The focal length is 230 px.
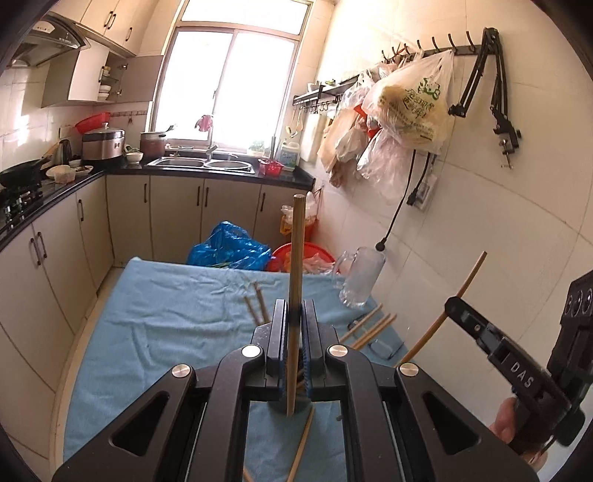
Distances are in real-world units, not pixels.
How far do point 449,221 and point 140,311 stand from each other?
0.800 metres

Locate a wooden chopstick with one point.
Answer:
[297, 258]

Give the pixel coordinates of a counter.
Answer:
(55, 185)

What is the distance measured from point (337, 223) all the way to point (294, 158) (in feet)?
2.862

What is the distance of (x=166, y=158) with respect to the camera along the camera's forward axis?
4.786ft

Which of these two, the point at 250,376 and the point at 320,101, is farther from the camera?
the point at 320,101

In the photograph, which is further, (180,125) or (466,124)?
(180,125)

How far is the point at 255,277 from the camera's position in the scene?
0.608m

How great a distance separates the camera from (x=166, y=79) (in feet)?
4.309

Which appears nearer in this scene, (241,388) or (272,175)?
(241,388)

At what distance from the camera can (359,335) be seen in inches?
19.61

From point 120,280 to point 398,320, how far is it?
0.836 meters

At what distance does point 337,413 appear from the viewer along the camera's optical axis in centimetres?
31.4

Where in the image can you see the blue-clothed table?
(166,314)

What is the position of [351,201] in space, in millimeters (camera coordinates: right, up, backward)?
(264, 213, -1036)

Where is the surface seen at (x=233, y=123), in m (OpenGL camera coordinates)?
(-0.524, 1.056, -1.691)

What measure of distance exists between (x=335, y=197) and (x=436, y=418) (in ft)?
3.891

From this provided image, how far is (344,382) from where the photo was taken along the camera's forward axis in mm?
67

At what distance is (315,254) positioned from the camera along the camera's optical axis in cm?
107.3

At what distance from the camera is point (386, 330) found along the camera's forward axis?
20.97 inches
